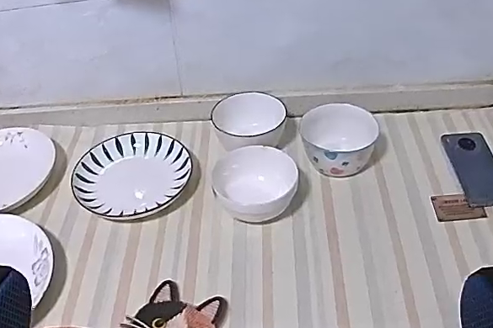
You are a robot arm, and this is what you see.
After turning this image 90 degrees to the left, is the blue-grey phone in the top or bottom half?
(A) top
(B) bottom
(A) top
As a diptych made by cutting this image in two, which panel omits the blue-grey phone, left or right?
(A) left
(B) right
(A) left
